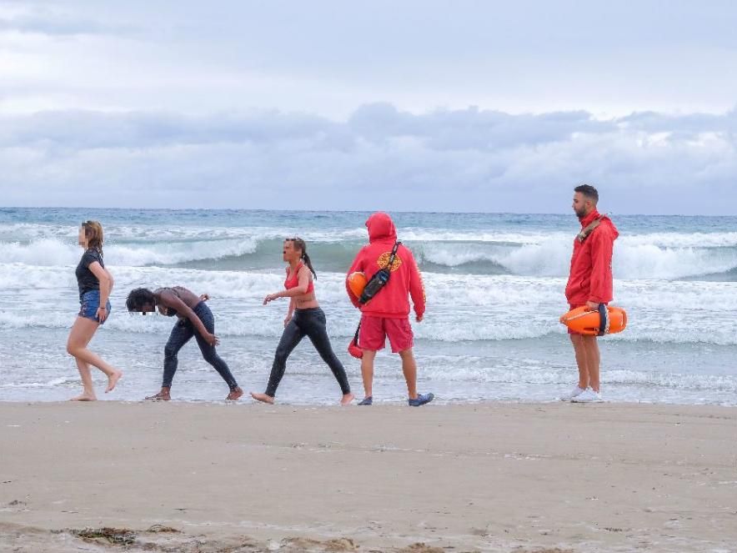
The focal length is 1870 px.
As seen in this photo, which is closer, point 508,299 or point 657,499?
point 657,499

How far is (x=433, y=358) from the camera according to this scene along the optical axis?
21.3 metres

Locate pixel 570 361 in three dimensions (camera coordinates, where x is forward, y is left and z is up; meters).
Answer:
(21.23, -2.29, -0.96)

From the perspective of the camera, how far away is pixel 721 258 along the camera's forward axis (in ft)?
192

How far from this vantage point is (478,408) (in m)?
14.6

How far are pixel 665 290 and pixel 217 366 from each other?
739 inches

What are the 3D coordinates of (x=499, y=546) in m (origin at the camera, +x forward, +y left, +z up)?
(6.98, -0.49, -1.01)

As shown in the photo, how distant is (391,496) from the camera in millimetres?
8313

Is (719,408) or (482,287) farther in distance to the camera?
(482,287)

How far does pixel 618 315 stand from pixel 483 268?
42.1 meters

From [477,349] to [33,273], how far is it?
50.5 ft

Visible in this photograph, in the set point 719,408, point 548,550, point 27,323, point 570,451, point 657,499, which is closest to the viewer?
point 548,550

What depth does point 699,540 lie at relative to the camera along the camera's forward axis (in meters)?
7.14

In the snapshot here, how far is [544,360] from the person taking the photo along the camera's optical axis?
21.2 metres

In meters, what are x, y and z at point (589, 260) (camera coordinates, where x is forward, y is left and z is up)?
(14.99, -1.76, 0.13)

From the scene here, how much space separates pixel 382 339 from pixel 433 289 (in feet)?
58.6

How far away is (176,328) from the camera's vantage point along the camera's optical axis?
16728 mm

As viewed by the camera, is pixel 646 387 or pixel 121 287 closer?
pixel 646 387

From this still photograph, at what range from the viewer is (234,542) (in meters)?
6.98

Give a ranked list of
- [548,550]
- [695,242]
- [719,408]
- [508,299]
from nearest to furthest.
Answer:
[548,550]
[719,408]
[508,299]
[695,242]

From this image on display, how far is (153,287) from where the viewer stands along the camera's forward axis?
36235 mm

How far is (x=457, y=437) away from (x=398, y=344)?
3.65 m

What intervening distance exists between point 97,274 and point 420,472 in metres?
6.70
